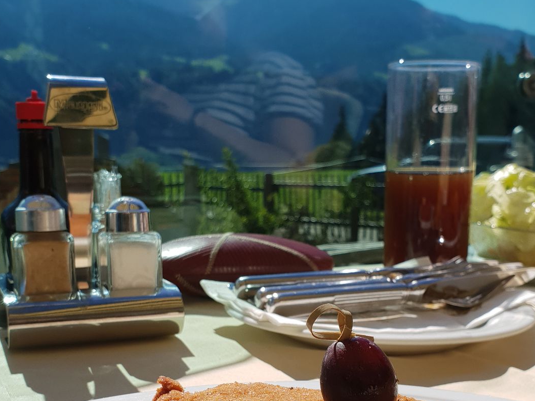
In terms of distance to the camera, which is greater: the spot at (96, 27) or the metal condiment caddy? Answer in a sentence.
I think the spot at (96, 27).
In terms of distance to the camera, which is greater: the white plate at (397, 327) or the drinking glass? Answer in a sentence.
I think the drinking glass.
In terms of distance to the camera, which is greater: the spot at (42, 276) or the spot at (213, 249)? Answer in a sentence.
I think the spot at (213, 249).
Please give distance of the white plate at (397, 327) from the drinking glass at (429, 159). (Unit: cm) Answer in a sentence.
I get 23.6 centimetres.
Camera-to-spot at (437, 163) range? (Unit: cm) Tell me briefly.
82.7 centimetres from the camera.
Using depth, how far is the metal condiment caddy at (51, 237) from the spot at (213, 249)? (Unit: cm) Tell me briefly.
approx 16.4 centimetres
